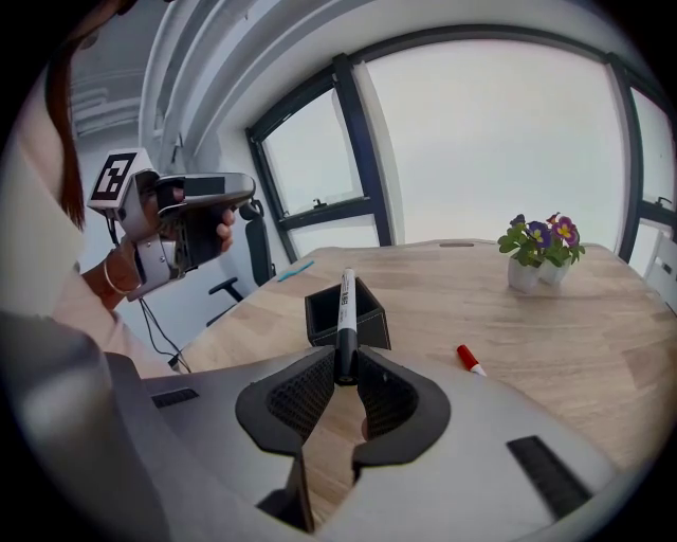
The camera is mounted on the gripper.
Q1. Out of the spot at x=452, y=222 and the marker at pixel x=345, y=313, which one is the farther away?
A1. the spot at x=452, y=222

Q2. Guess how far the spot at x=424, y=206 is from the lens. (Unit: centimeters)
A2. 79.8 centimeters

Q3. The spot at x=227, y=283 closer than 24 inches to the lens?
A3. nope

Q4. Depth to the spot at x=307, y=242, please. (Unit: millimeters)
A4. 1317 millimeters

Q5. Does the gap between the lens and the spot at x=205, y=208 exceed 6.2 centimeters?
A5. yep

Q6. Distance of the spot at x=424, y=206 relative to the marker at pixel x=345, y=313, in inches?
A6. 35.0 inches

